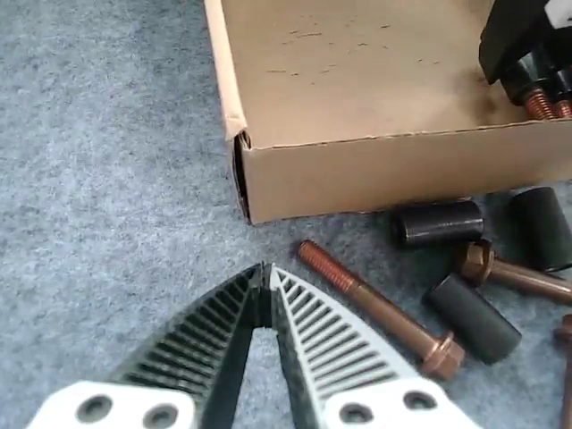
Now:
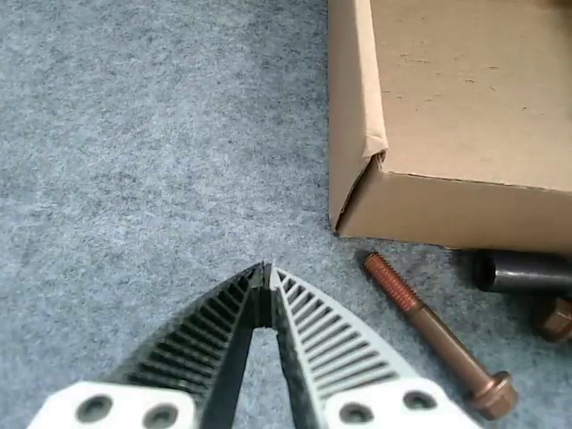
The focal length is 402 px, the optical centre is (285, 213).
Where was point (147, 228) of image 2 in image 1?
[58, 257]
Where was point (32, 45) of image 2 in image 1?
out of view
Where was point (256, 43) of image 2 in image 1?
[144, 49]
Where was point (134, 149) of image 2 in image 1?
[33, 181]
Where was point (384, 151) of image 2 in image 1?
[244, 130]
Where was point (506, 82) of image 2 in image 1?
[398, 39]
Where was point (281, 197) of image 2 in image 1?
[190, 198]
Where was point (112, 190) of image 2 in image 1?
[16, 227]
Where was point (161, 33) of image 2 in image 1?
[45, 58]
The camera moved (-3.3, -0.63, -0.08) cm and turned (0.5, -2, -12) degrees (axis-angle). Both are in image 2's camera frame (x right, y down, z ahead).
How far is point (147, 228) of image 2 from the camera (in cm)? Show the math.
Match in image 1: (58, 257)
Lens distortion: small
Corrected for the turn = (58, 257) rotated by (-0.5, 2, 12) degrees = (72, 214)
Disparity in x = 72 - 147 = -75 px
Pixels from centre = 72 - 285 = -213 px
Depth = (focal length × move right - pixels from centre × move ahead) / disparity = (402 × (-3.3) - (-213) × (-0.08)) / (-75) = (-1326.6 - 17.04) / (-75) = -1343.64 / (-75) = 17.9 cm
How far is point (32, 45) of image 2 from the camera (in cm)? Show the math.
Match in image 1: out of view, so can't triangulate
Depth by eye ≈ 21.5 cm
